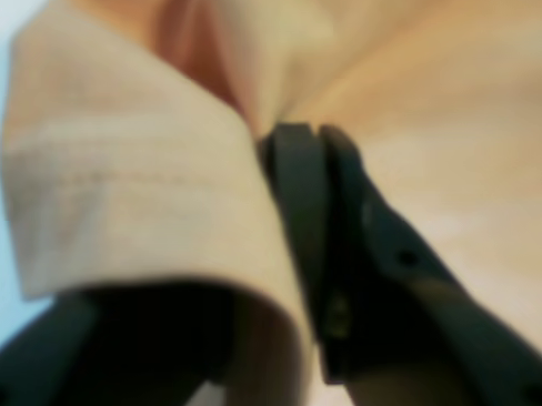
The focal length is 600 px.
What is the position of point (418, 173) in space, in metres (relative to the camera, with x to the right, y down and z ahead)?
(0.036, -0.007, 0.146)

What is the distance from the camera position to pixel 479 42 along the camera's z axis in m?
0.150

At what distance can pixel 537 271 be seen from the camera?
0.151 m

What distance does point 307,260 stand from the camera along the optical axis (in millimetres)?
97

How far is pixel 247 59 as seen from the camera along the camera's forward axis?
129 millimetres

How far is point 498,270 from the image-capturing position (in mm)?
149

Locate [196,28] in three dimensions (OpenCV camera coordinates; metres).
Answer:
(-0.016, -0.038, 0.132)

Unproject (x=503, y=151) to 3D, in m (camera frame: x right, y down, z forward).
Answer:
(0.058, -0.013, 0.150)

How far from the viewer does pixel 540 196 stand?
15.1cm

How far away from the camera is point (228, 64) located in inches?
5.09

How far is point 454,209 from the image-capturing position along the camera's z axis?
0.148 meters

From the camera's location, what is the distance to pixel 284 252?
0.097 meters
